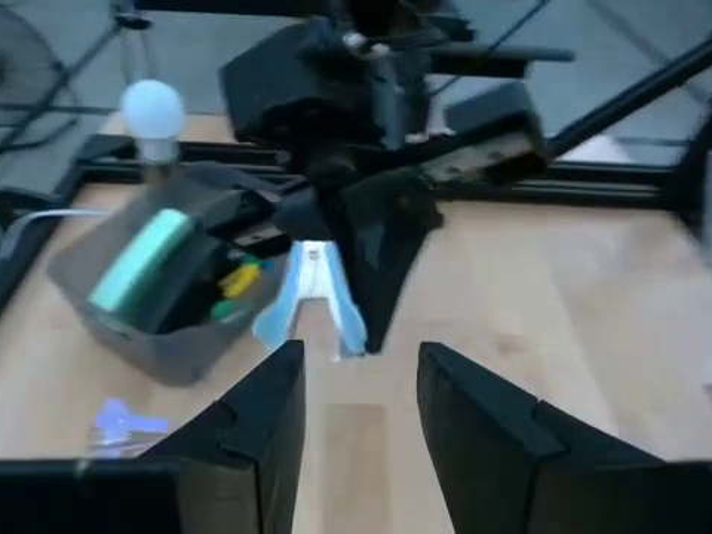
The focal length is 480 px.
farther from camera (the spot at pixel (x=678, y=181) vs the spot at pixel (x=496, y=61)): spot at pixel (x=496, y=61)
the spot at pixel (x=638, y=356) depth (cm): 45.5
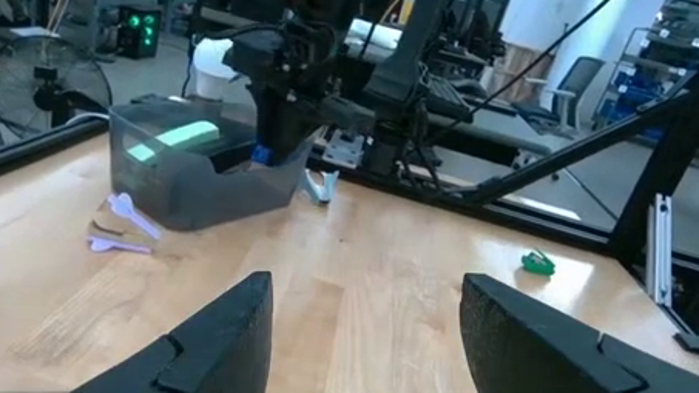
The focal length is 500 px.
farther from camera (the spot at pixel (x=51, y=0) vs the spot at pixel (x=39, y=80)): spot at pixel (x=51, y=0)
the spot at pixel (x=13, y=213) depth (cm): 41.0
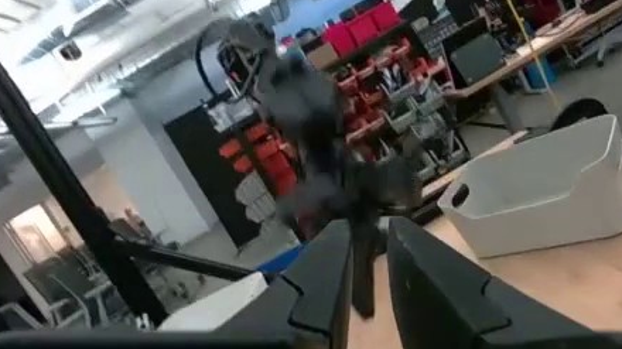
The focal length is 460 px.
farther from camera (the spot at pixel (x=373, y=139) vs the spot at pixel (x=315, y=77)): spot at pixel (x=373, y=139)
the spot at pixel (x=291, y=208) depth (cm): 36.9
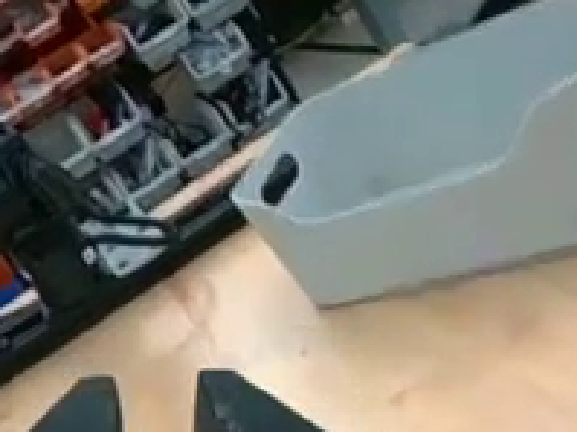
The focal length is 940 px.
farther from camera (the spot at pixel (x=346, y=326) vs the spot at pixel (x=33, y=401)): spot at pixel (x=33, y=401)
the spot at pixel (x=552, y=79) depth (cm): 57.5
